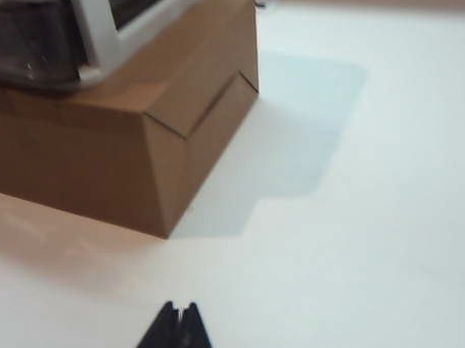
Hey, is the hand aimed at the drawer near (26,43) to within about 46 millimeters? No.
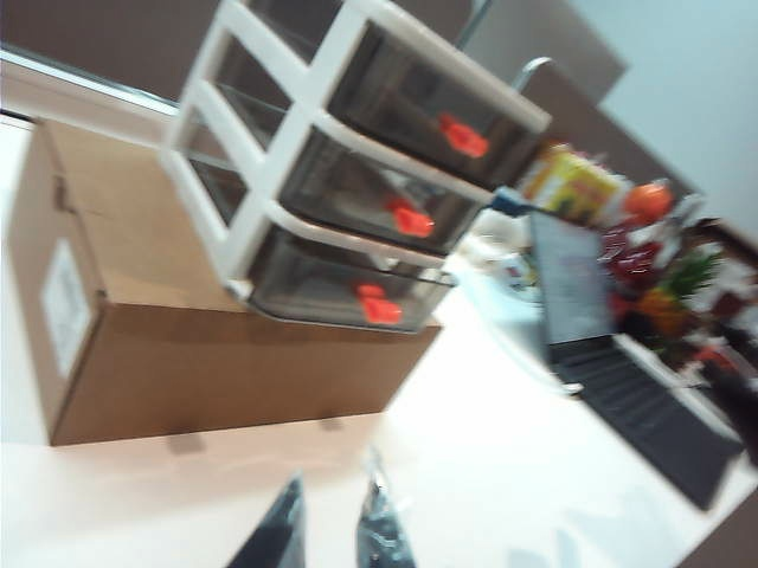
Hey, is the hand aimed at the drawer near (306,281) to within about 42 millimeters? No.
